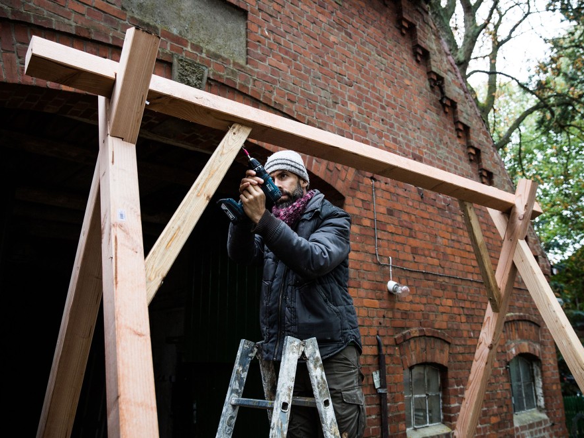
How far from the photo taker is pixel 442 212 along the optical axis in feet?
18.8

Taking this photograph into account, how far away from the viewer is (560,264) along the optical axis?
14.1 meters

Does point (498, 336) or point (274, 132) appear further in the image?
point (498, 336)

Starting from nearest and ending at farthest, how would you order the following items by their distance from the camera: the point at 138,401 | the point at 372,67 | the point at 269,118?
the point at 138,401, the point at 269,118, the point at 372,67

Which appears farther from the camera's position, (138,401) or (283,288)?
(283,288)

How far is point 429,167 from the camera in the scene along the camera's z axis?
10.7 ft

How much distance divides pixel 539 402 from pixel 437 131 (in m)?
3.93

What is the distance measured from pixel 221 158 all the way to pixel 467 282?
438cm

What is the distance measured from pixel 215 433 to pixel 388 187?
10.1 ft

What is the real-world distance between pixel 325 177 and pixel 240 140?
2180mm

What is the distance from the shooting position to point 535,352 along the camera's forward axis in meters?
6.55

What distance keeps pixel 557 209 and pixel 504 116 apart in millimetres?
5494

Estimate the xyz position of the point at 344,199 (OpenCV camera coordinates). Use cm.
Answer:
(49, -18, 458)

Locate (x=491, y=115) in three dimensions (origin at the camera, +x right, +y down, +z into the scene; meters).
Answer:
(7.92, -4.11, 19.39)

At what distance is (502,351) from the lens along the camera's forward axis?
19.5 ft

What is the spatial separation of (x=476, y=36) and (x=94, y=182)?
11101 mm

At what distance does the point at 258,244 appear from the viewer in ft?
9.79

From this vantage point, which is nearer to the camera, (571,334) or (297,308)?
(297,308)

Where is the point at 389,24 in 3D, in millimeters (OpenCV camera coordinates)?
(1171, -2335, 5867)

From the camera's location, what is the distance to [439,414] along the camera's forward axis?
522 cm

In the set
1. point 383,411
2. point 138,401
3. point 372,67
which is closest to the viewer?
point 138,401

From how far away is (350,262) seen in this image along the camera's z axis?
4.43m

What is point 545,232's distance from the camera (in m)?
23.0
